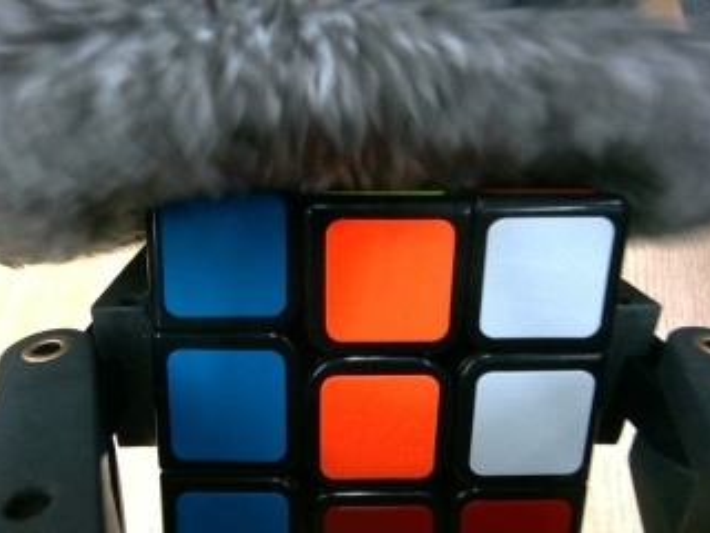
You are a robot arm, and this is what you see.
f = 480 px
**The surface at [617, 411] to the colour-tiled puzzle cube @ [384, 367], how far? No need to be exact.**
About 4 cm.

**Estimate the distance from the camera to the colour-tiled puzzle cube @ [384, 367]. No need to be exact.**
It's about 7 cm away.

**depth of the surface at [409, 274]
No need to be exact.**
I'd estimate 6 cm.

**How far is the surface at [469, 507] from where the picture was taken? No need to be exact.**
Its depth is about 7 cm.

**How long would a straight line from the surface at [409, 274] to the surface at [376, 425] be? No need to be exact.**
Roughly 2 cm.

